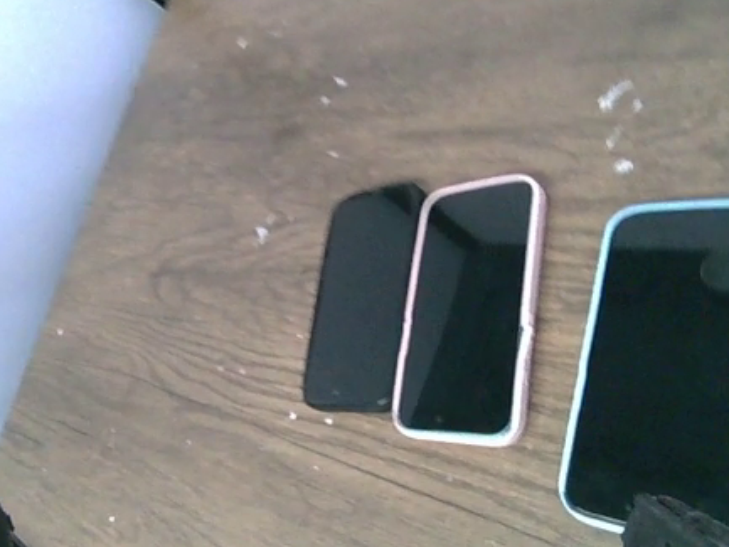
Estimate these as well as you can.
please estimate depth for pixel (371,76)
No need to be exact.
Approximately 52 centimetres
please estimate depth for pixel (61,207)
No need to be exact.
Approximately 81 centimetres
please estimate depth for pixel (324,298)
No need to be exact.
Approximately 45 centimetres
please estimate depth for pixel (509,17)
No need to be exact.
Approximately 45 centimetres
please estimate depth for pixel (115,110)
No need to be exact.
Approximately 86 centimetres
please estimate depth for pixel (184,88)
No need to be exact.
Approximately 72 centimetres
